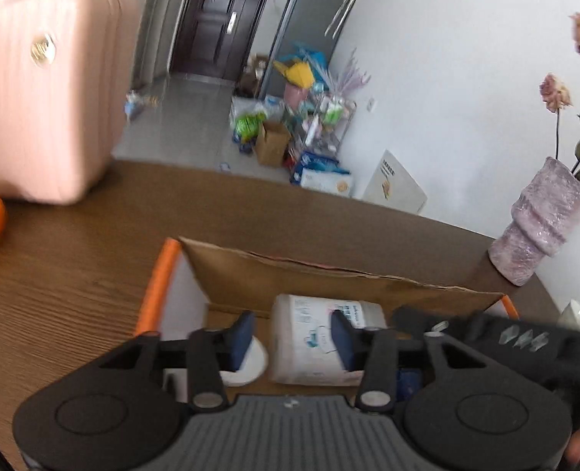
am i right that the spot at column 79, row 345 is further from camera than the spot at column 331, row 43
Reply YES or NO.
NO
Say how far the spot at column 275, row 123 is from the spot at column 224, row 138.
roughly 1.6 feet
How far into the scene is the spot at column 243, row 59, counting from the camera?
roughly 11.8 feet
